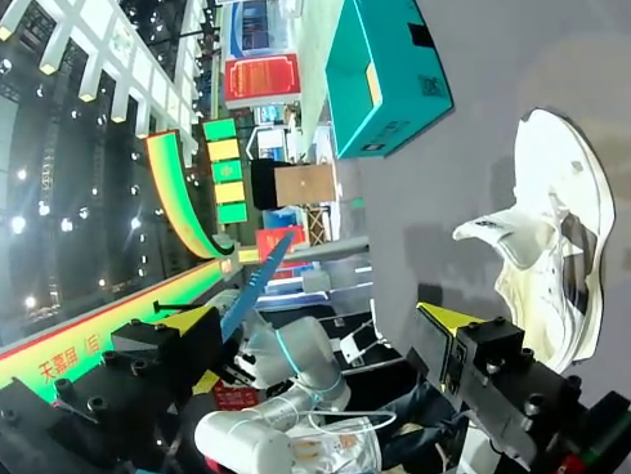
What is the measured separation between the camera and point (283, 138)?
7099 millimetres

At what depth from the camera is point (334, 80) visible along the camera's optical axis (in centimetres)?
70.9

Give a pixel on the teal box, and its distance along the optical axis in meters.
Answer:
(383, 70), 0.368 meters

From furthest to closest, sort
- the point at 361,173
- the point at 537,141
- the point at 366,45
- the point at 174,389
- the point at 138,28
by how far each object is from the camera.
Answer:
the point at 138,28 → the point at 361,173 → the point at 366,45 → the point at 537,141 → the point at 174,389

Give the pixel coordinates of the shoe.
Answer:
(559, 238)

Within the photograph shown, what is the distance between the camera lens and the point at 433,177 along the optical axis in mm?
513

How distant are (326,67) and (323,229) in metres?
4.987

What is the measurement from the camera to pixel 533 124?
0.194 m

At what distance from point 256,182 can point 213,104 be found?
435.5 cm

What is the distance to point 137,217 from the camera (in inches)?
243.87

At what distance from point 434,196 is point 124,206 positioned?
7.246 m

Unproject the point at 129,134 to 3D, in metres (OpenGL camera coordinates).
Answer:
(-4.965, 2.581, -5.642)

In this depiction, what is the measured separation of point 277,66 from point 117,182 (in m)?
5.107

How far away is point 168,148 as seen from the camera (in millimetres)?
6231

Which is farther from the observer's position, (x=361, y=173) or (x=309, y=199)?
(x=309, y=199)

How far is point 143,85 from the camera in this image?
567.5 cm

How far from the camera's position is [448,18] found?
31.2 centimetres

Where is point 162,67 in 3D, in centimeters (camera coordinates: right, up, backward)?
(-482.3, 514.2, -632.3)

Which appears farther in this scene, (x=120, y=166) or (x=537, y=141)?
(x=120, y=166)
